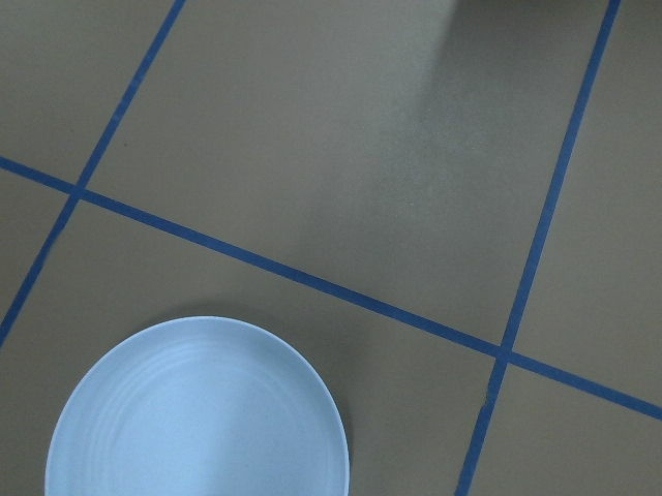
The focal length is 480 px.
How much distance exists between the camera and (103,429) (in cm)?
38.3

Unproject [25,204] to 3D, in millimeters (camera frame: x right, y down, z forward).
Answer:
(-279, -39, 434)

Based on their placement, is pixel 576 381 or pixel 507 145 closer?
pixel 576 381

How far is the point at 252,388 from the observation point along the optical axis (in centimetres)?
39.4

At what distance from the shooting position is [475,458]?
0.385m

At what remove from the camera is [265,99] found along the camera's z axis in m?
0.455

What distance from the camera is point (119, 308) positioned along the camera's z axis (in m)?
0.415

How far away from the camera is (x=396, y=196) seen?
433 millimetres

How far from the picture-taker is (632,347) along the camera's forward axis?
1.322 ft

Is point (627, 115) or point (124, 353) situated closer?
point (124, 353)

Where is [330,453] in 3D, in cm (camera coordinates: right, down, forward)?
(-0.1, 16.1, 37.3)

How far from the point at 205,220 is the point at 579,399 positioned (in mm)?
354

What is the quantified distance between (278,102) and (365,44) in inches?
4.08

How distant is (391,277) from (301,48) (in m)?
0.241

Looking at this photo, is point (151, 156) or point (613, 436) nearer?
point (613, 436)

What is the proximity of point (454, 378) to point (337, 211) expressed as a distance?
0.175 m

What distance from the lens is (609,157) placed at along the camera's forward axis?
439mm

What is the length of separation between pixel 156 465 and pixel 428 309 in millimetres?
257

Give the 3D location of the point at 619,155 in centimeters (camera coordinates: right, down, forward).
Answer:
(26.4, -8.4, 43.9)

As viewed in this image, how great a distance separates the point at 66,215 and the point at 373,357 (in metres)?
0.302

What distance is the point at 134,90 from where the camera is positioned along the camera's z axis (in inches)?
18.05
